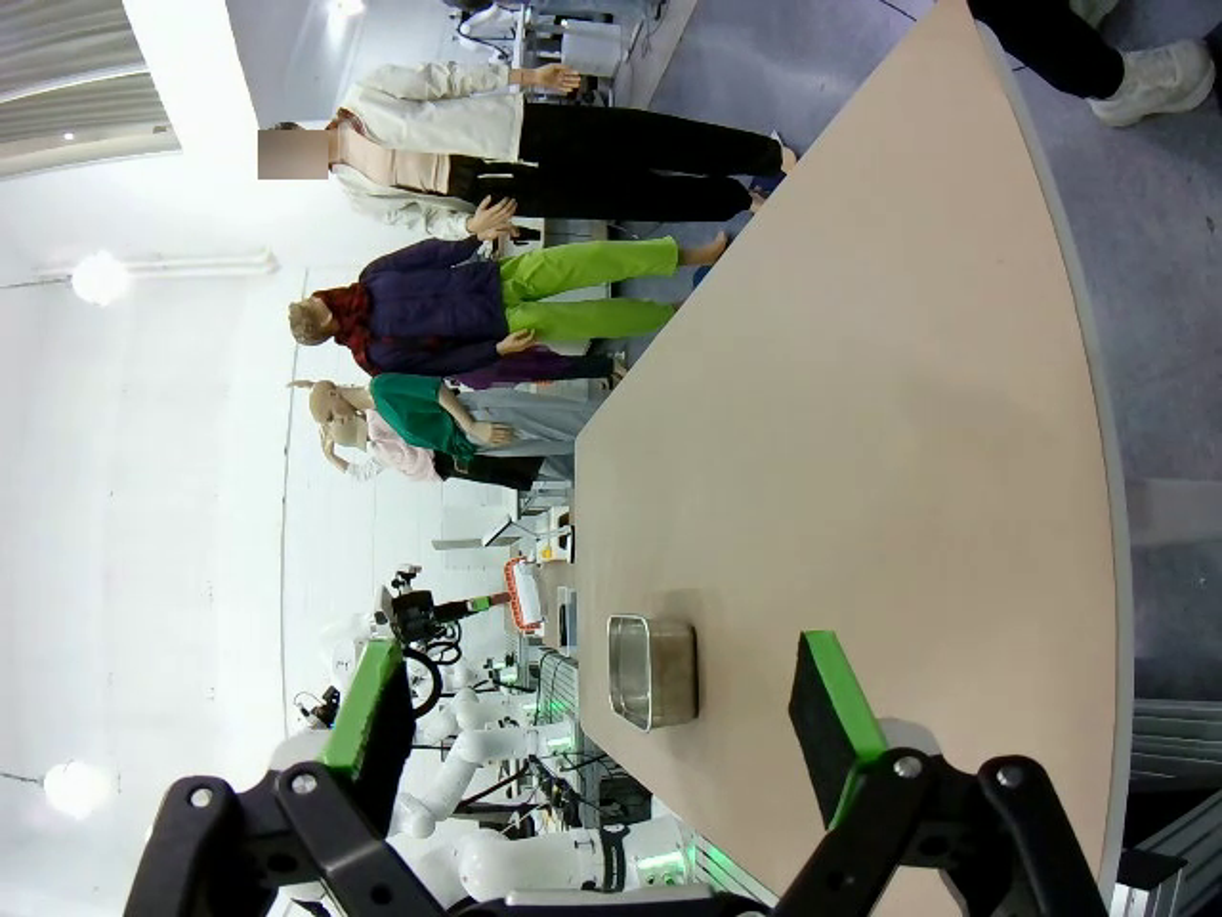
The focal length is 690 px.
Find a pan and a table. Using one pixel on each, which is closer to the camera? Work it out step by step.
Pan: at (650, 669), depth: about 68.7 cm
Table: at (860, 383), depth: about 44.0 cm
Depths: 44.0 < 68.7
Answer: table
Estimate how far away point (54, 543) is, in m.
3.88
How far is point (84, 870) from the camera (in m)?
3.45
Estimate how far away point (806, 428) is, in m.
0.51
